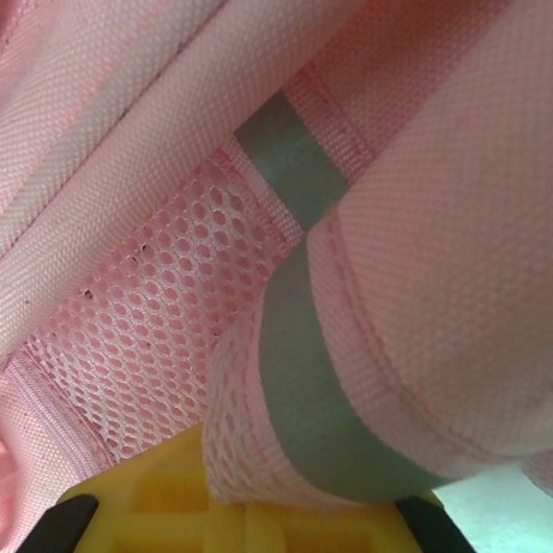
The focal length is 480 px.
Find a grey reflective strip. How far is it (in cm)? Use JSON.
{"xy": [338, 456], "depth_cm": 5.5}
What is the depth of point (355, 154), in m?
0.077
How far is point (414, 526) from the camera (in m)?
0.060
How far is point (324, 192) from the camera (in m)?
0.079
